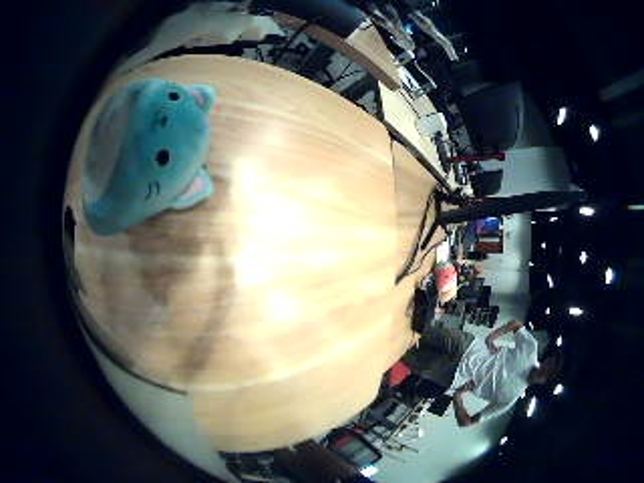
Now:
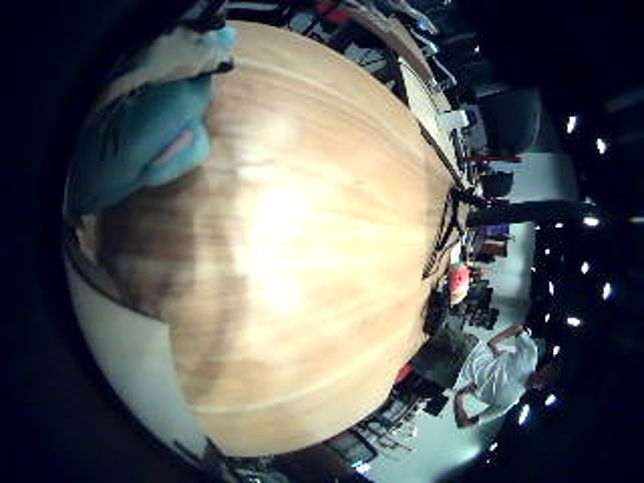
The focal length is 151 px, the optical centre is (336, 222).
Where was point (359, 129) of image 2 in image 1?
[324, 148]
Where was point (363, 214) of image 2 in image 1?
[328, 221]
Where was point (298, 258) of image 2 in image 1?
[271, 259]
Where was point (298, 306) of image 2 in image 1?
[273, 298]
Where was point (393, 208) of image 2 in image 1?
[359, 214]
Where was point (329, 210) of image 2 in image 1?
[295, 220]
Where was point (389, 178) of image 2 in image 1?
[354, 188]
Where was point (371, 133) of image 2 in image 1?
[336, 150]
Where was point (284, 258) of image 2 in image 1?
[260, 259]
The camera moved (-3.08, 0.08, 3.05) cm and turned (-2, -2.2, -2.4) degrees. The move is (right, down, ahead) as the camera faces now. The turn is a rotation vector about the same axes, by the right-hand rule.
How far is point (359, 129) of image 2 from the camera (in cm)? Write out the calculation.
Same point in image 1: (324, 148)
Lens distortion: too large to triangulate
Estimated depth ~ 15.2 cm
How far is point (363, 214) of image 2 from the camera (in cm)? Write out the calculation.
Same point in image 1: (328, 221)
Lens distortion: small
Corrected for the turn = (328, 221) rotated by (2, 2.2, 2.4) degrees = (334, 216)
Disparity in x = 334 - 363 = -29 px
Pixels from centre = 334 - 336 = -2 px
Depth = (focal length * move right - pixels from centre * move ahead) / disparity = (151 * (-3.08) - (-2) * 3.05) / (-29) = (-465.08 - (-6.1)) / (-29) = -458.98 / (-29) = 15.8 cm
